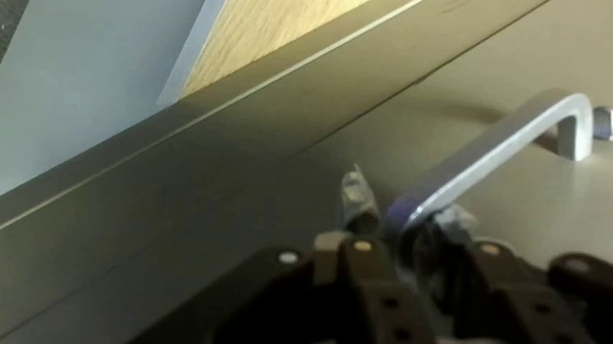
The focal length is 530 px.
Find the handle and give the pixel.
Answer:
(503,141)

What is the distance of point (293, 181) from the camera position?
236mm

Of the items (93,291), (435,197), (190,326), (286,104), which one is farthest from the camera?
(286,104)

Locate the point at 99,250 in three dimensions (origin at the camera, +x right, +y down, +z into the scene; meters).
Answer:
(-0.093, 0.035, 0.232)

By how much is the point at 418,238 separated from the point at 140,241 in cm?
13.1

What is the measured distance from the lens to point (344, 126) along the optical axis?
10.31 inches

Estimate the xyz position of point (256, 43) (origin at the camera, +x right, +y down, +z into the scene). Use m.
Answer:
(-0.035, -0.090, 0.369)

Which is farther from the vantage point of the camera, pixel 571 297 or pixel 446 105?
pixel 446 105

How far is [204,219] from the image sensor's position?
0.230 metres

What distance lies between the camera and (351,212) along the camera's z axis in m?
0.154

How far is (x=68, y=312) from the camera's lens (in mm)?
204

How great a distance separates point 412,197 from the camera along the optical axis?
15.6 cm

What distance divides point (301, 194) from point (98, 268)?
0.304ft

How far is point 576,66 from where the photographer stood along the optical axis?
252 mm

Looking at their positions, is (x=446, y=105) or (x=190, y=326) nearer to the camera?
(x=190, y=326)

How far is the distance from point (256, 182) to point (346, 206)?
3.56 inches

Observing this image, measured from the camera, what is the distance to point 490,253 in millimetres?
126

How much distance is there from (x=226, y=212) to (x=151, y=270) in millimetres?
40
